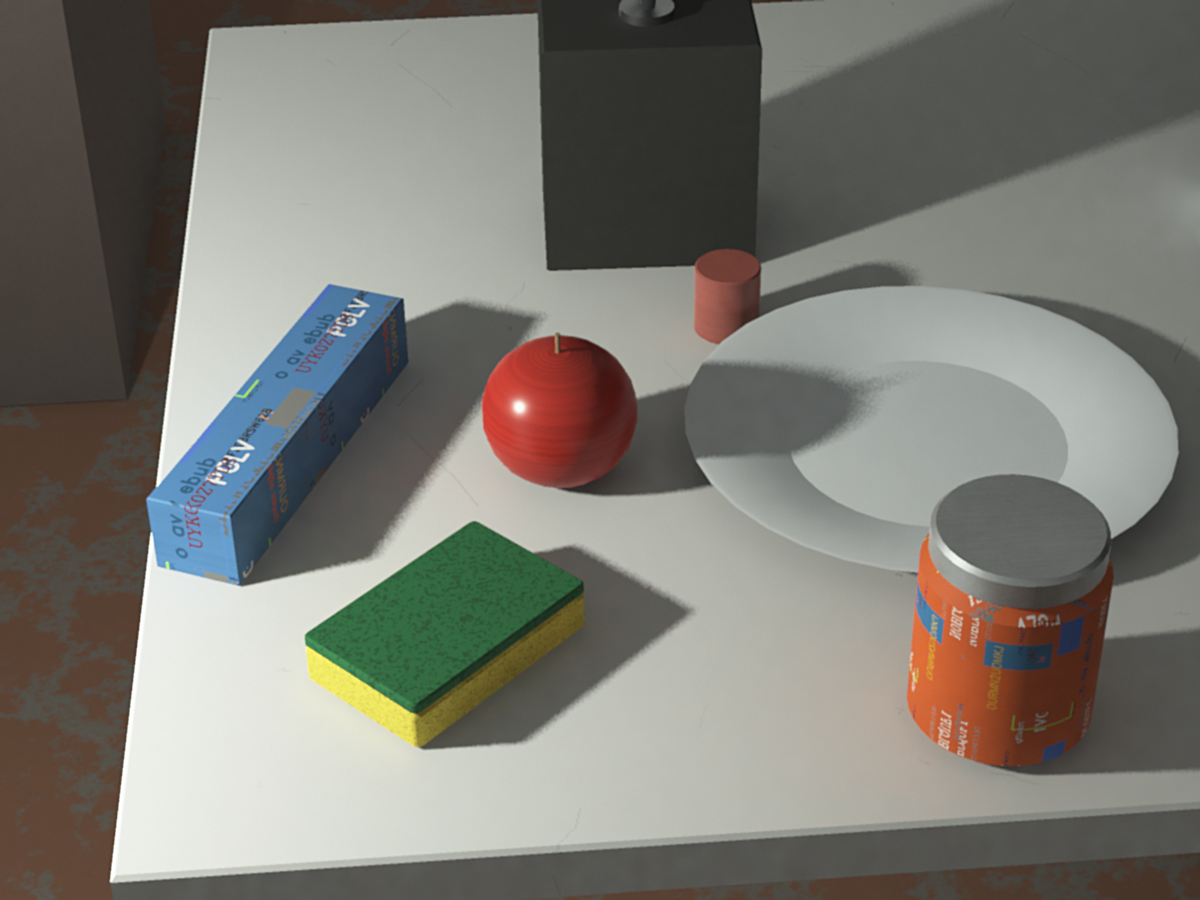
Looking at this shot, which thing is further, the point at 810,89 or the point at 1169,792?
the point at 810,89

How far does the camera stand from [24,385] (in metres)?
2.457

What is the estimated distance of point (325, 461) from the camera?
112.4 cm

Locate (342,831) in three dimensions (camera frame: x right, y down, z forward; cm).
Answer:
(-10.4, 15.4, 93.6)

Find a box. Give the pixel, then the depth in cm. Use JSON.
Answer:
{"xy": [278, 435], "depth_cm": 108.4}

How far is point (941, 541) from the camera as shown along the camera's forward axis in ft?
3.018

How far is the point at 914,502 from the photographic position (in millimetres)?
1098

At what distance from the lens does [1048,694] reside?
3.056ft

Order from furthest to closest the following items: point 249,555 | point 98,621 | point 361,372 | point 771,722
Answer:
point 98,621 → point 361,372 → point 249,555 → point 771,722

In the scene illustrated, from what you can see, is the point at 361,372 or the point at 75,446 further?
the point at 75,446

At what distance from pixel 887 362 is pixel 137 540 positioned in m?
1.262

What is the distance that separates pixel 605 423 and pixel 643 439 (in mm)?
72

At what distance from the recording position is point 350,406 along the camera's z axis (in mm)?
1140

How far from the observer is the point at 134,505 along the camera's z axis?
7.665ft

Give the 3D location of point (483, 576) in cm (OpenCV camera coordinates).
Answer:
(-5.1, 5.6, 102.3)

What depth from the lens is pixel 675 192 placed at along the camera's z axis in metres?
1.245

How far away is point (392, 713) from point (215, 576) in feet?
0.449

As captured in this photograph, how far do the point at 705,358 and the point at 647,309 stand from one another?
0.055 metres

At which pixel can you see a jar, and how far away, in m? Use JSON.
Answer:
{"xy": [1010, 619], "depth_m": 0.909}
